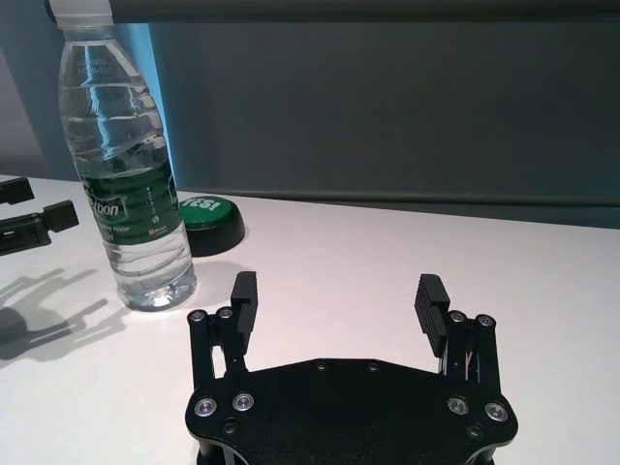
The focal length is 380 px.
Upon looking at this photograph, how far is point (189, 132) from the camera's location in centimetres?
93.6

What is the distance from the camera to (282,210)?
0.479 meters

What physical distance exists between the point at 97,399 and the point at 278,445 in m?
0.211

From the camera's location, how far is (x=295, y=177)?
0.936 m

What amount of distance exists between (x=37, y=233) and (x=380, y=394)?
0.249 m

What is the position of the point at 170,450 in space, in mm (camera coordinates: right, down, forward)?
(-81, 123, 218)

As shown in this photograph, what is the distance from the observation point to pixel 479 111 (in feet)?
2.503

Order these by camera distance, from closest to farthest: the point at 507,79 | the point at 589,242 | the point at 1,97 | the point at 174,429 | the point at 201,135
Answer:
the point at 174,429 → the point at 589,242 → the point at 1,97 → the point at 507,79 → the point at 201,135

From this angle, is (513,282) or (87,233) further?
(87,233)

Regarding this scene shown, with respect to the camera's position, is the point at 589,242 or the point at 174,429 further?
the point at 589,242

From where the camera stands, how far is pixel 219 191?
92.8 cm

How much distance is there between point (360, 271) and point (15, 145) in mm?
620

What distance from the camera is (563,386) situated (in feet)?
0.824

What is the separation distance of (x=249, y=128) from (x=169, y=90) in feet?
0.685

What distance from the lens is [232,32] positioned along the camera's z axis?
2.602ft

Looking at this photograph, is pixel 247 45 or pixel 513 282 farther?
pixel 247 45

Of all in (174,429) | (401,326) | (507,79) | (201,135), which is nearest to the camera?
(174,429)

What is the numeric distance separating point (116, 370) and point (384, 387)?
23.1 cm

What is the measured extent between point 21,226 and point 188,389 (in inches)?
5.92

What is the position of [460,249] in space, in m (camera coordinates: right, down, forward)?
(0.154, 0.013, 0.395)

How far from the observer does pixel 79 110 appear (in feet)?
0.786

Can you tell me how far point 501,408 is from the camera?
4.02 inches

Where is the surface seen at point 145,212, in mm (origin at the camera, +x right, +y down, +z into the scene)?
(-120, -17, 275)
